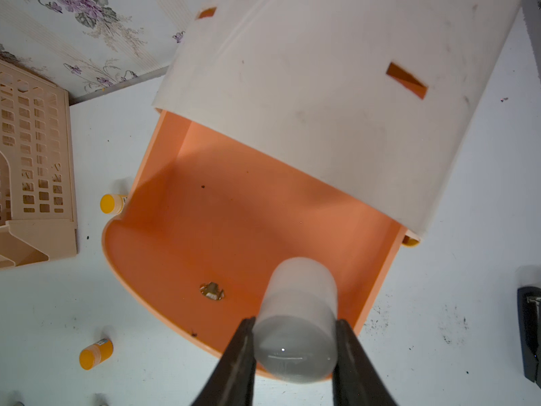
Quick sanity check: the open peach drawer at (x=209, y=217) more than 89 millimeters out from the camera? yes
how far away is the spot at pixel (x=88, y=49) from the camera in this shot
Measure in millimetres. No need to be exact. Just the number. 421
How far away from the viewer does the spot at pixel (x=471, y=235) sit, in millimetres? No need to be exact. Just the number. 282
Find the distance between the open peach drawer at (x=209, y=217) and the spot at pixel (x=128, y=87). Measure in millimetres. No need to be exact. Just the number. 409
